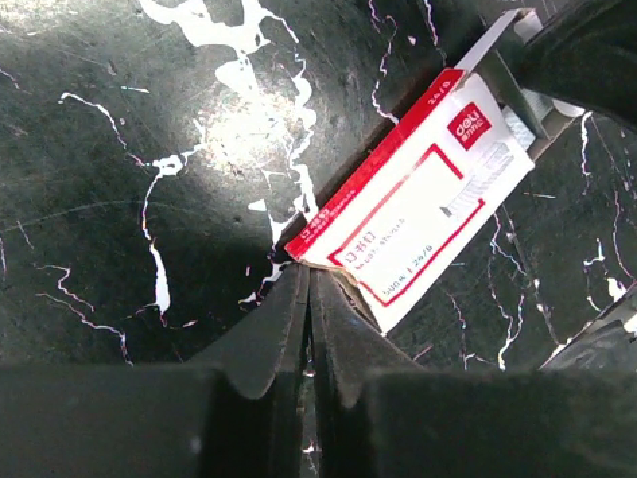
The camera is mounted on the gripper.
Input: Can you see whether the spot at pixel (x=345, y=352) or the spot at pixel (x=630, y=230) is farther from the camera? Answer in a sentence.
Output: I'd go with the spot at pixel (x=630, y=230).
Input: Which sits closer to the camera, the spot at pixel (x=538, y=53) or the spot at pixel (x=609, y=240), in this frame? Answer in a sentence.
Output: The spot at pixel (x=538, y=53) is nearer the lens.
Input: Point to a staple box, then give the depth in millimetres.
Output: (x=414, y=217), 146 mm
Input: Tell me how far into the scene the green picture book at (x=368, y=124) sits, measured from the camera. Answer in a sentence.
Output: I don't see a green picture book.
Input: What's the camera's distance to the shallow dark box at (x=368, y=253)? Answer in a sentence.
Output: I don't see any shallow dark box in this image.
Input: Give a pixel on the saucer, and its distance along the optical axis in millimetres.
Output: This photo doesn't show any saucer.
